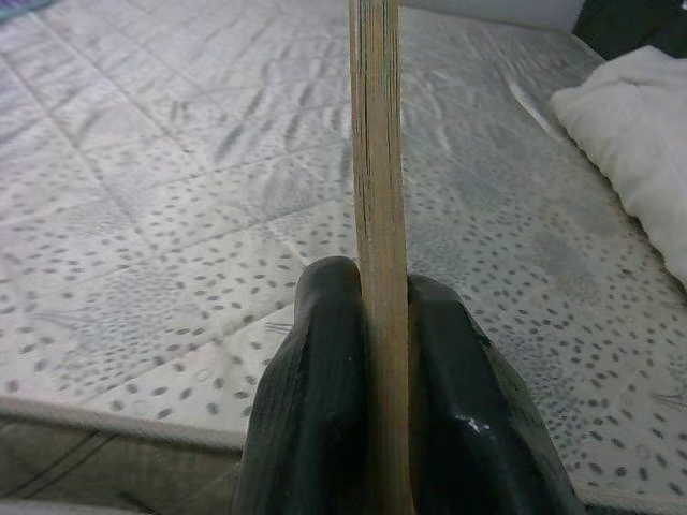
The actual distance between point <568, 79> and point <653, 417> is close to 87 cm.
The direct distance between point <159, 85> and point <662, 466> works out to 70 cm.
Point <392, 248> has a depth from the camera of 8 cm.
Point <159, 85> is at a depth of 62 cm.
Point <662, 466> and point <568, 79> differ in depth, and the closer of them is point <662, 466>.
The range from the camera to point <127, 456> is 26 cm.
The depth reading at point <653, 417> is 32 cm.
